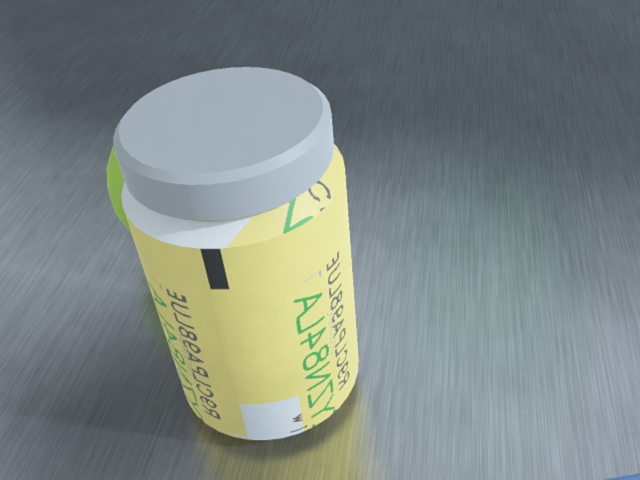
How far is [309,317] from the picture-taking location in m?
0.202

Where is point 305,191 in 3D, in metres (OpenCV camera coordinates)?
(-0.004, -0.012, 0.180)

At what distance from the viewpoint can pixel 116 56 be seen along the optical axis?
0.482m

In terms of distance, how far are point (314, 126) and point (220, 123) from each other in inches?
1.00

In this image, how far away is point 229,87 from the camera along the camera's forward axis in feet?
0.653

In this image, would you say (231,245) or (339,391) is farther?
(339,391)

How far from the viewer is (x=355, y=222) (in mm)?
322

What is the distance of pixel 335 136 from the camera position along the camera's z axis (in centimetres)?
38.0

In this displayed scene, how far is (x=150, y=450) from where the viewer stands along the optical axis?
0.238 m

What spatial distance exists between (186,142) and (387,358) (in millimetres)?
122

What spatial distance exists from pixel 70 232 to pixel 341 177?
0.188m

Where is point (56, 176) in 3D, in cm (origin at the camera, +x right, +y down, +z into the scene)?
(-14.0, -3.4, 37.3)

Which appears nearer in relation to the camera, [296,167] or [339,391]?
[296,167]

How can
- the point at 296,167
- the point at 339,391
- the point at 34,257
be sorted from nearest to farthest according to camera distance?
1. the point at 296,167
2. the point at 339,391
3. the point at 34,257

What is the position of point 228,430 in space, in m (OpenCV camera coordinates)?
(-0.030, 0.063, 0.231)

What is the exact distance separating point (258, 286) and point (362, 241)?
13.1 centimetres

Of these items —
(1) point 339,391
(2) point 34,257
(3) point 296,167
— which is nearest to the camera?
(3) point 296,167

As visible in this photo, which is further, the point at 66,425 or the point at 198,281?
the point at 66,425

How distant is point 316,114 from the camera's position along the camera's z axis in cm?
18.4

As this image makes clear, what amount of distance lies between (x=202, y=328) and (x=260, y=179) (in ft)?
0.173

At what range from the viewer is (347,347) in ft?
0.749

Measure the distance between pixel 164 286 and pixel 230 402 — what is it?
0.156 ft

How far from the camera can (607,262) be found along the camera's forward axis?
0.289 m
